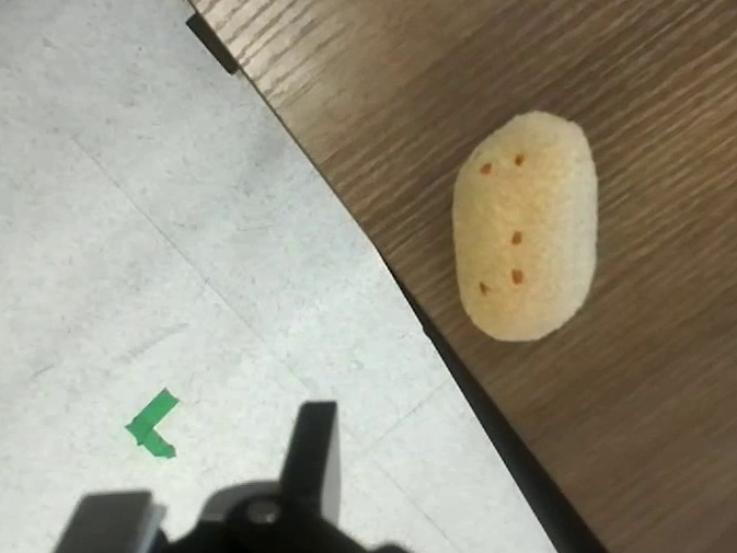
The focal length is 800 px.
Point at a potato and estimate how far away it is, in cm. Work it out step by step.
Pixel: (528, 181)
Edges: (522, 340), (526, 114)
Size in the image = sqrt((526 - 522)^2 + (340 - 114)^2) = 226 px
Real size: about 6.0 cm
Distance = focal length * real size / size in the image = 800 * 6.0 / 226 = 21.2 cm
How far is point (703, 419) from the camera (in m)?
0.25
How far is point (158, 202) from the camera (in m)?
0.94
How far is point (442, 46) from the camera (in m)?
0.23
